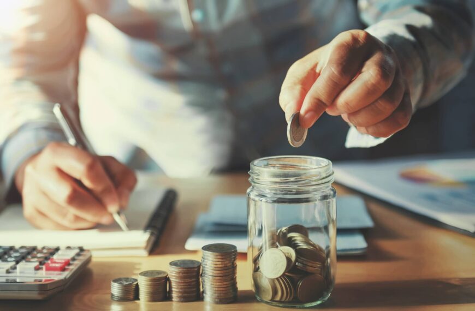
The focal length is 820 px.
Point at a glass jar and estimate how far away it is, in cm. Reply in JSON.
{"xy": [292, 230], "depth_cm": 60.4}
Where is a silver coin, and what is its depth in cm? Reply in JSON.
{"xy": [296, 131], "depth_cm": 62.1}
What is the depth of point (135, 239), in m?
0.712
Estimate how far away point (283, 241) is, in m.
0.597
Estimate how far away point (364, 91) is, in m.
0.616
